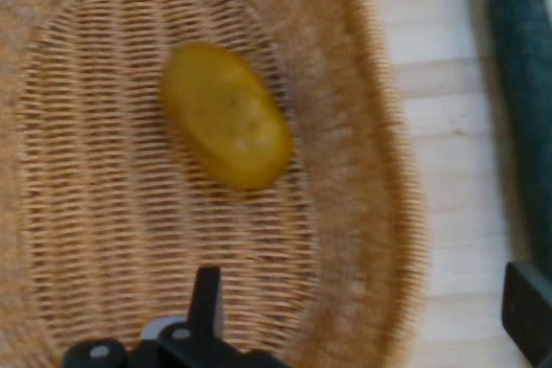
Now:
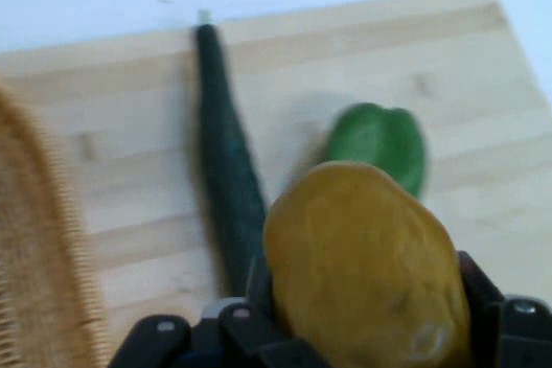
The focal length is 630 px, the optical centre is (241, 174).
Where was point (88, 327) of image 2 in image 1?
[388, 129]
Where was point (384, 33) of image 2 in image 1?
out of view
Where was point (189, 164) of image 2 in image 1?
[472, 7]
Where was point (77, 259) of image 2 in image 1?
[383, 64]
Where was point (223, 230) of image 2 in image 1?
[510, 72]
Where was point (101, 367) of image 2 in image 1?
[402, 166]
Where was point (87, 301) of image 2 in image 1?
[388, 105]
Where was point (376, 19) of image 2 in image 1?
out of view
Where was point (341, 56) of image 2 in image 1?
out of view
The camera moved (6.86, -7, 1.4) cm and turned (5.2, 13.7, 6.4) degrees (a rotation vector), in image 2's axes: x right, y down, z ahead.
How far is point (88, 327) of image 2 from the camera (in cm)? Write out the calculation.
In image 1: (388, 129)
Lens distortion: small
Corrected for the turn = (388, 129) rotated by (-5.2, -13.7, -6.4) degrees = (232, 179)
Parallax in y = 179 − 327 = -148 px
Pixels from centre = 179 − 174 = 5 px
Depth = (focal length × move down − pixels from centre × move ahead) ÷ parallax = (630 × (-7) − 5 × 1.4) ÷ (-148) = (-4410 − 7) ÷ (-148) = -4417 ÷ (-148) = 29.8 cm
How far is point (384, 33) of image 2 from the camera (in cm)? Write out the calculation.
In image 1: out of view, so can't triangulate
Depth by eye ≈ 47.9 cm
